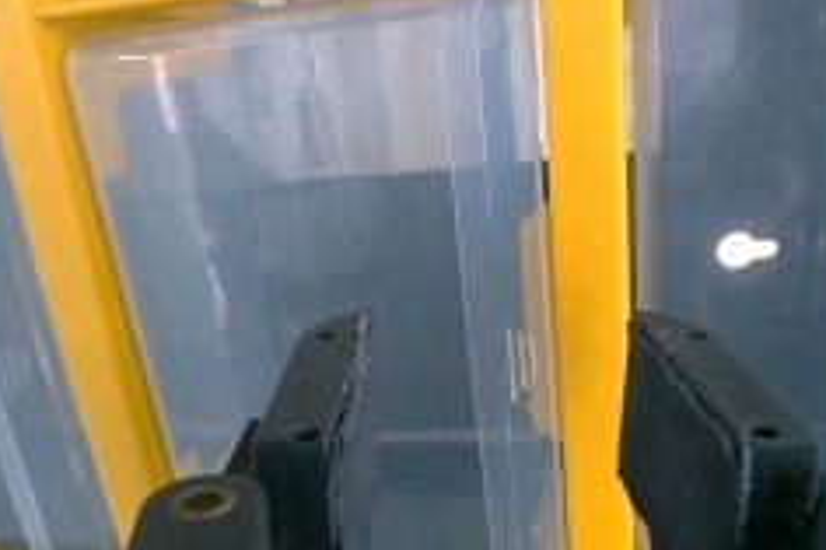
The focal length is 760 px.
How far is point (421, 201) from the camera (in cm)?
12.9
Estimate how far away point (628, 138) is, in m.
0.119
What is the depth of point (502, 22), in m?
0.111
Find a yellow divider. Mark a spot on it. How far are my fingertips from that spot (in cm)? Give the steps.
Where the fingertips would meet: pixel (499, 373), depth: about 11.2 cm
Yellow divider: pixel (586, 260), depth: about 12.0 cm
Forward = object depth - fingertip depth = 12.0 - 11.2 = 0.8 cm
Right of the fingertips: about 1.4 cm
Down from the fingertips: about -1.7 cm
Straight-line distance = sqrt(forward^2 + right^2 + down^2) = sqrt(0.8^2 + 1.4^2 + (-1.7)^2) = 2.3 cm
